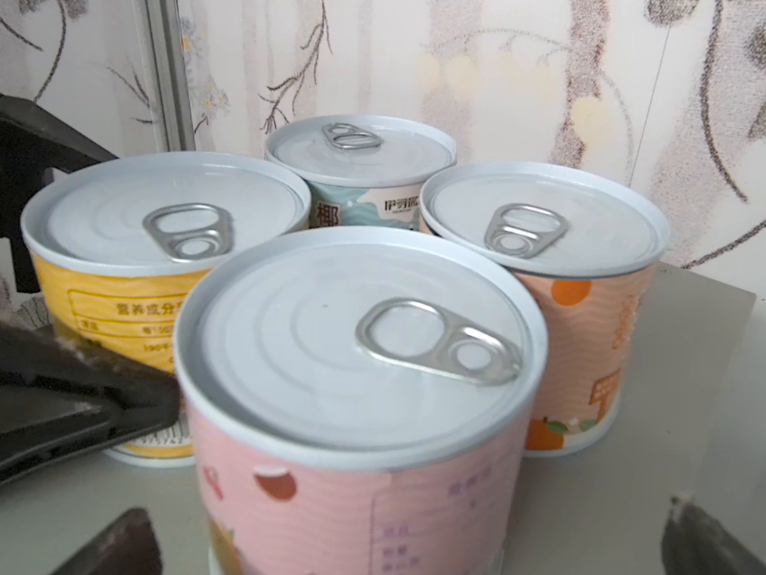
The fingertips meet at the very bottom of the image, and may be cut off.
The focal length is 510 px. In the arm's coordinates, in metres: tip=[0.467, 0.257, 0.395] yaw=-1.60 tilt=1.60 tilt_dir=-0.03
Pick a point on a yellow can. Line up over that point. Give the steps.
Yellow can: pixel (136, 221)
Where the gripper would land: (404, 540)
Gap right in the picture ≈ -0.076 m
Gap up in the picture ≈ 0.068 m
Picture right, in the arm's axes = (cos(yaw), sin(yaw)) = (cos(-1.60), sin(-1.60)) = (-0.029, -1.000)
Picture up, in the arm's axes = (-sin(yaw), cos(yaw)) = (1.000, -0.029)
Move = gap right × picture right + gap up × picture up = -0.076 × (-0.029, -1.000) + 0.068 × (1.000, -0.029) = (0.070, 0.074) m
Goal = tip + move = (0.467, 0.257) + (0.070, 0.074) = (0.537, 0.331) m
Distance to move = √(0.070² + 0.074²) = 0.102 m
Lined up before moving (within 0.02 m)? 0.102 ≥ 0.02, so no
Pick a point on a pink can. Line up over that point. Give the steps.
Pink can: pixel (355, 377)
Where the gripper would land: (404, 540)
Gap right in the picture ≈ -0.010 m
Gap up in the picture ≈ 0.011 m
Picture right, in the arm's axes = (cos(yaw), sin(yaw)) = (cos(-1.60), sin(-1.60)) = (-0.029, -1.000)
Picture up, in the arm's axes = (-sin(yaw), cos(yaw)) = (1.000, -0.029)
Move = gap right × picture right + gap up × picture up = -0.010 × (-0.029, -1.000) + 0.011 × (1.000, -0.029) = (0.011, 0.010) m
Goal = tip + move = (0.467, 0.257) + (0.011, 0.010) = (0.478, 0.267) m
Distance to move = √(0.011² + 0.010²) = 0.015 m
Lined up before moving (within 0.02 m)? 0.015 < 0.02, so yes
